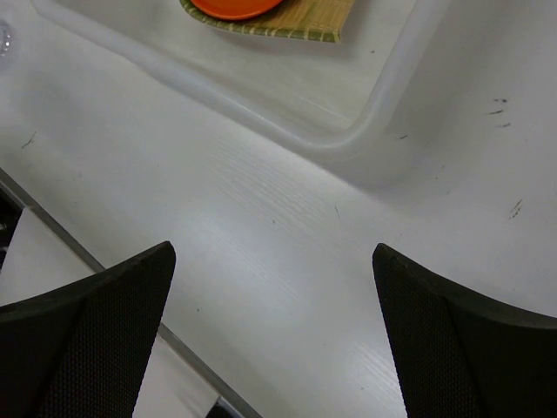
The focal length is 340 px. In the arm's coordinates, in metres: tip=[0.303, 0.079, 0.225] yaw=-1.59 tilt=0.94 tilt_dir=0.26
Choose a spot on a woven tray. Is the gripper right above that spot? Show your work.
Woven tray: at (297, 19)
Spot straight below the gripper: (353, 229)
Gap right in the image ≈ -0.048 m
Gap up in the image ≈ 0.204 m
Image right, in the arm's axes = (cos(yaw), sin(yaw)) = (cos(-1.59), sin(-1.59)) = (-0.019, -1.000)
Image up, in the arm's axes = (-sin(yaw), cos(yaw)) = (1.000, -0.019)
Move = gap right · image right + gap up · image up = -0.048 · (-0.019, -1.000) + 0.204 · (1.000, -0.019) = (0.205, 0.044) m
New position = tip + move = (0.303, 0.079) + (0.205, 0.044) = (0.508, 0.123) m
Length of the move = √(0.205² + 0.044²) = 0.210 m
Lined up (within 0.02 m)? 0.210 ≥ 0.02, so no
